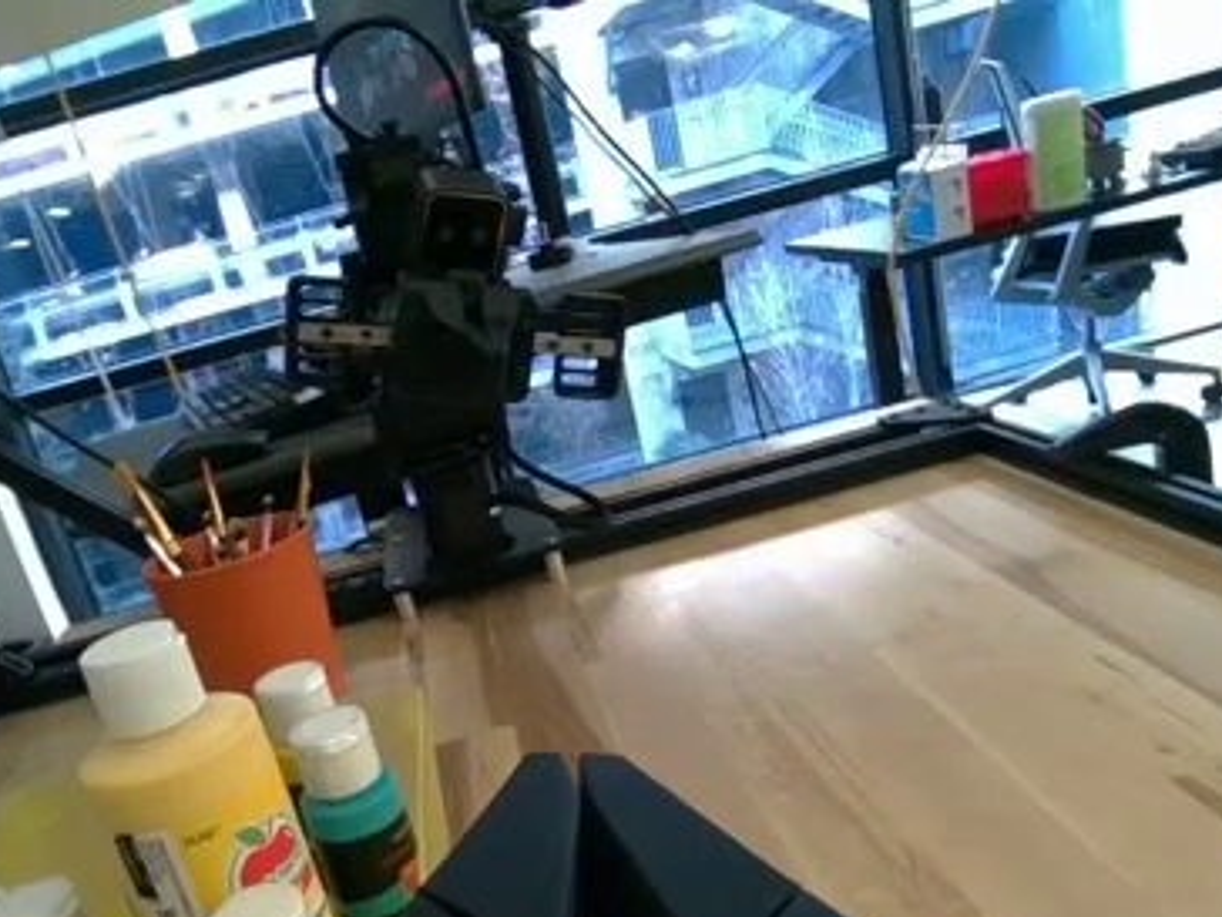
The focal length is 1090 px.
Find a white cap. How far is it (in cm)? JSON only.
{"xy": [146, 693], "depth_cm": 27.3}
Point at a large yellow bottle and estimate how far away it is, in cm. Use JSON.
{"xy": [182, 777], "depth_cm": 27.2}
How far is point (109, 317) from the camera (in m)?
3.722
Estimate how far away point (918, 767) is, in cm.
43.0
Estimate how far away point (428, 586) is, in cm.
75.4
